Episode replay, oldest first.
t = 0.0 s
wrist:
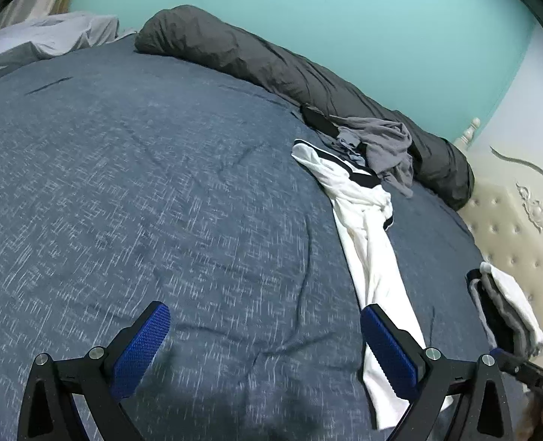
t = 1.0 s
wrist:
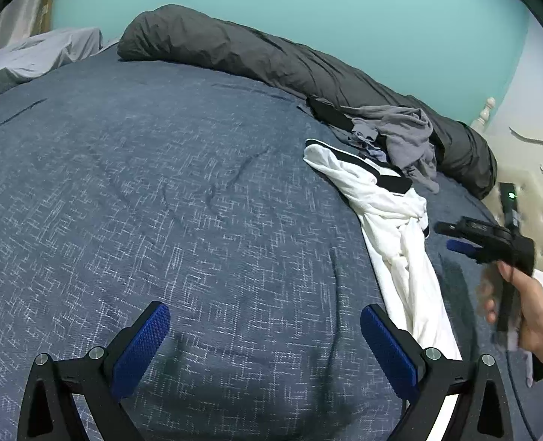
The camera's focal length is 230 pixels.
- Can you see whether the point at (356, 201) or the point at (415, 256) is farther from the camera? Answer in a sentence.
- Between the point at (356, 201) and the point at (415, 256), the one lying at greater depth is the point at (356, 201).
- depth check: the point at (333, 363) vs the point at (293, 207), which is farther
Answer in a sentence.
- Between the point at (333, 363) and the point at (293, 207), the one lying at greater depth is the point at (293, 207).
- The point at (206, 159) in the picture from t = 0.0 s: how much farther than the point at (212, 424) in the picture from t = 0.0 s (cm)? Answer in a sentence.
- The distance from the camera to the point at (206, 159) in the picture from t = 0.0 s exceeds that to the point at (212, 424) in the picture from t = 0.0 s by 21.1 cm.
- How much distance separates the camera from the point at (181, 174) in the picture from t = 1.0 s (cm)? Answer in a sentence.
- Measured from the camera, the point at (181, 174) in the picture from t = 1.0 s is 25.2 cm away.
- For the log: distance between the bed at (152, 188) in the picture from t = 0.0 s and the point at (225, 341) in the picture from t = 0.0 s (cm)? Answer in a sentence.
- The bed at (152, 188) in the picture from t = 0.0 s and the point at (225, 341) in the picture from t = 0.0 s sit about 18.7 cm from each other.
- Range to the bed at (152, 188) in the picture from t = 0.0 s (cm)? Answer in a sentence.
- From where the picture was taken, the bed at (152, 188) in the picture from t = 0.0 s is about 24.5 cm away.
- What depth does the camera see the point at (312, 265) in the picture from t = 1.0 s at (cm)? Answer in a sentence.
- The point at (312, 265) in the picture from t = 1.0 s lies at roughly 22.9 cm from the camera.
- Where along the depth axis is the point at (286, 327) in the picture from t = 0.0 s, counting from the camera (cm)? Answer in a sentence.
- From the look of it, the point at (286, 327) in the picture from t = 0.0 s is 21.4 cm from the camera.
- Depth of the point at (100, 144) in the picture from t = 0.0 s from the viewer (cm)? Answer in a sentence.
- The camera depth at the point at (100, 144) in the picture from t = 0.0 s is 24.7 cm.
